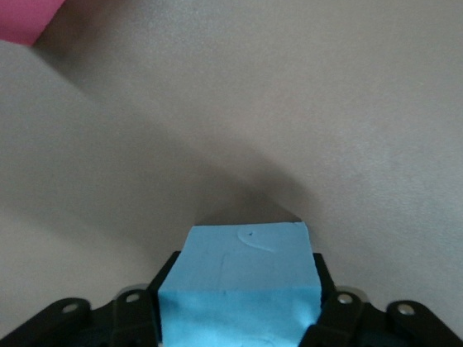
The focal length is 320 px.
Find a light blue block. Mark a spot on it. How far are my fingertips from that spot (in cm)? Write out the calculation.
Where the fingertips would meet: pixel (247, 279), depth ≈ 16.4 cm
Light blue block: pixel (241, 288), depth ≈ 11.6 cm
Ahead = object depth − fingertip depth = 11.6 − 16.4 = -4.8 cm
Right of the fingertips ≈ 0.1 cm
Down from the fingertips ≈ -1.5 cm
Total distance = √(ahead² + right² + down²) = √((-4.8)² + 0.1² + (-1.5)²) = 5.0 cm
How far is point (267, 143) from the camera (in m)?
0.164
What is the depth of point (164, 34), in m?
0.152
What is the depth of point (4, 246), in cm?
17.3
